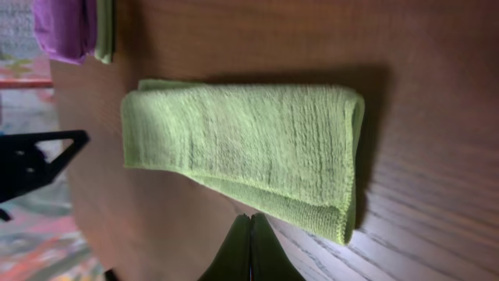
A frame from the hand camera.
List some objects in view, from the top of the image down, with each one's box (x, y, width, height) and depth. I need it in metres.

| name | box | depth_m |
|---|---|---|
| purple cloth | [33, 0, 64, 64] | 0.339 |
| green cloth | [94, 0, 20, 64] | 0.376 |
| green cloth | [122, 80, 242, 164] | 0.181 |

